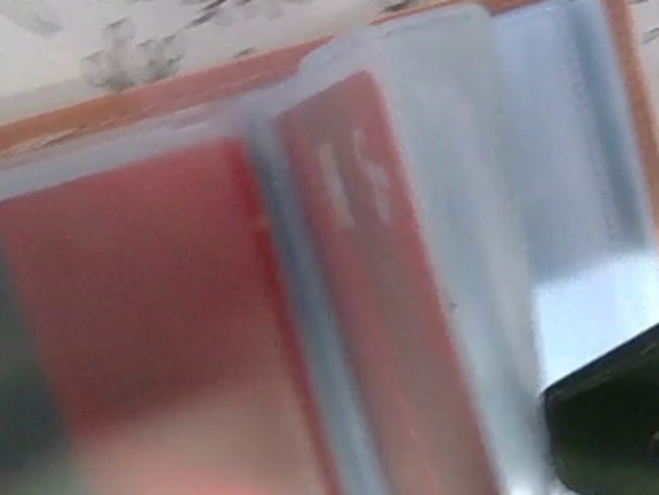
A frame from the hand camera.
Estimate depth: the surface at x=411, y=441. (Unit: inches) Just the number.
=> 4.8
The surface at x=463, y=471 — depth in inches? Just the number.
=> 4.3
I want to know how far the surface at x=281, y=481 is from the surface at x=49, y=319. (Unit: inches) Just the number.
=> 1.8
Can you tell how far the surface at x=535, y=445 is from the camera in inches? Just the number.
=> 4.3
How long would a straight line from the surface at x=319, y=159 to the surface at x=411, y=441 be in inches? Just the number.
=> 1.6
